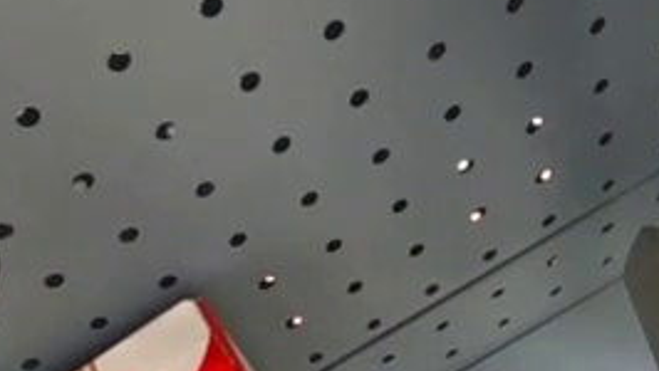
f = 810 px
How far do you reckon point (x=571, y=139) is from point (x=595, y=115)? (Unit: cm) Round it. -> It's about 1 cm.
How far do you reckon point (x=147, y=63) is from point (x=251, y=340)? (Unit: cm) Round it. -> It's about 12 cm.
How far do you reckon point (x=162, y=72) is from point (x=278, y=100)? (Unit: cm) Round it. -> It's about 3 cm.
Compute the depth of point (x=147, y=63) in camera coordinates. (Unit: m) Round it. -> The depth is 0.20 m.
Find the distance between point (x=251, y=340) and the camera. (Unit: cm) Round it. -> It's about 28 cm away.
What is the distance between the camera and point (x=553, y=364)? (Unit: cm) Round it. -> I'd say 35 cm.
